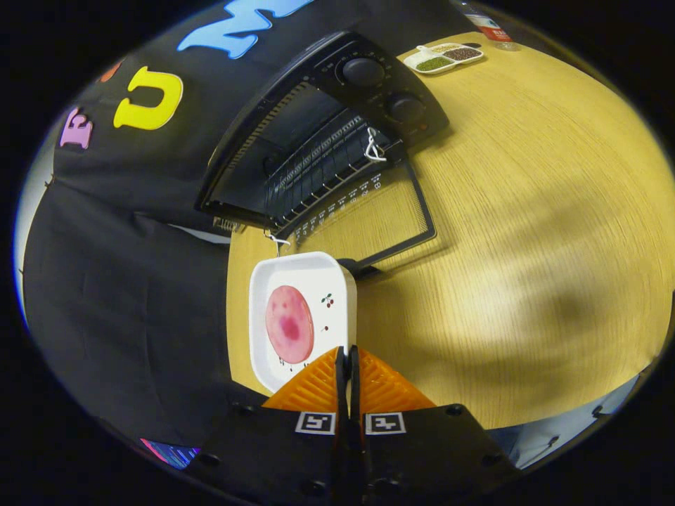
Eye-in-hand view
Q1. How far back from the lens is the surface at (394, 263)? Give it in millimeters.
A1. Its depth is about 249 millimeters.

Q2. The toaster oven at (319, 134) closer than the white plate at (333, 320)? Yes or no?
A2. no

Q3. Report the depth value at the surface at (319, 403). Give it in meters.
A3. 0.078 meters.

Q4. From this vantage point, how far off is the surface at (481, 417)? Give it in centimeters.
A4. 13.0 centimeters or so.

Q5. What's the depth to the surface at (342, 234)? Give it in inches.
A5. Around 12.6 inches.

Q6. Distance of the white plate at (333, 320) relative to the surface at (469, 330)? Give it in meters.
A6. I'd say 0.126 meters.

